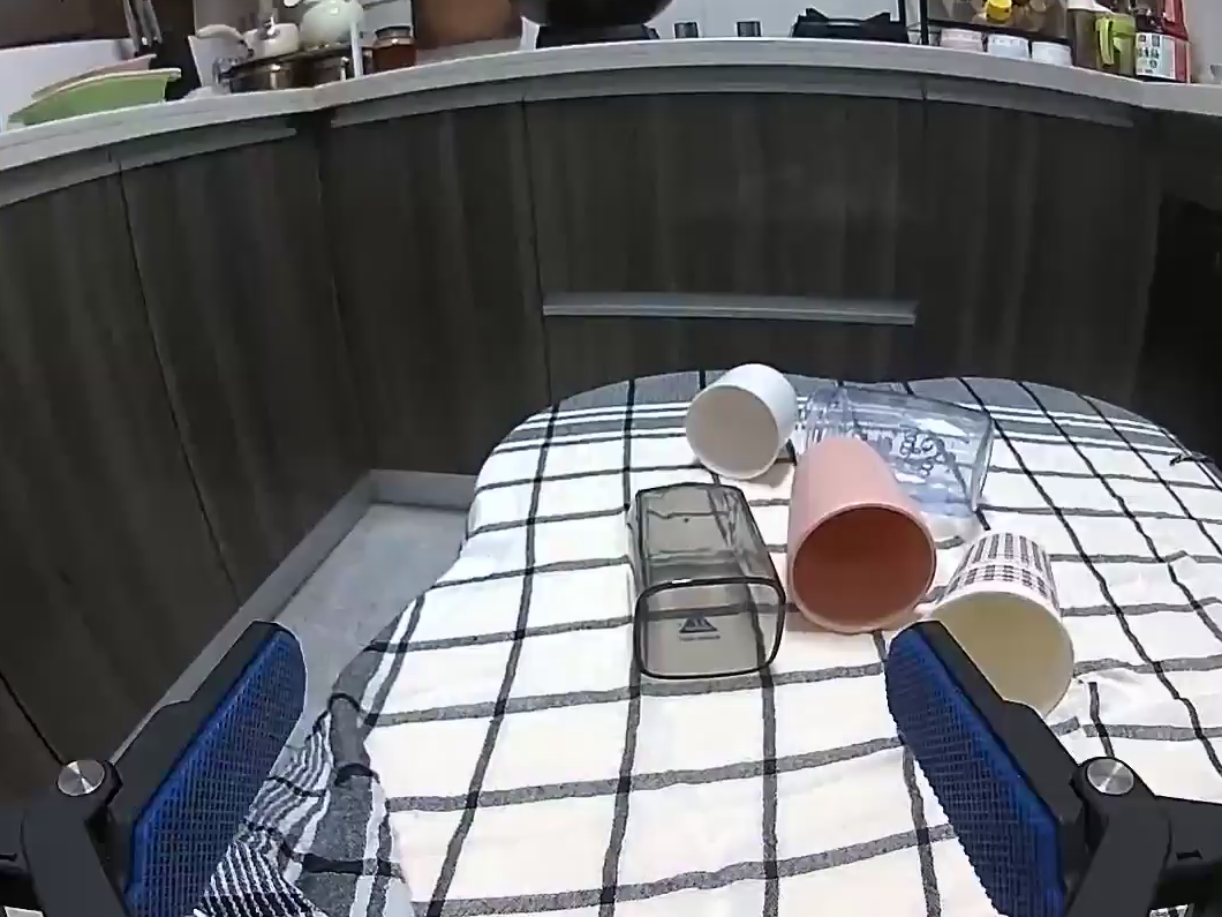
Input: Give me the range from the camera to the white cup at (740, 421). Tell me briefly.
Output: Depth: 0.472 m.
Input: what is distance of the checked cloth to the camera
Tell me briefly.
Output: Roughly 0.216 m from the viewpoint.
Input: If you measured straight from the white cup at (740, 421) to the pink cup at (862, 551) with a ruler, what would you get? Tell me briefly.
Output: About 0.150 m.
